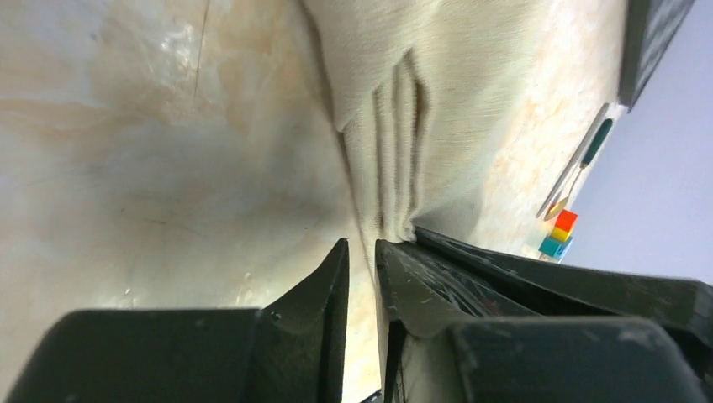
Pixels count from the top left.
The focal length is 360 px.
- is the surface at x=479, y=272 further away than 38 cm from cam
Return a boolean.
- False
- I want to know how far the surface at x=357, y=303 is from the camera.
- About 20.6 cm from the camera.
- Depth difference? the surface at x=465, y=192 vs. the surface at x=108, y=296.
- My estimate is 10.7 cm.
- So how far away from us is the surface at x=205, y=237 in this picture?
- It's roughly 11.0 cm from the lens.
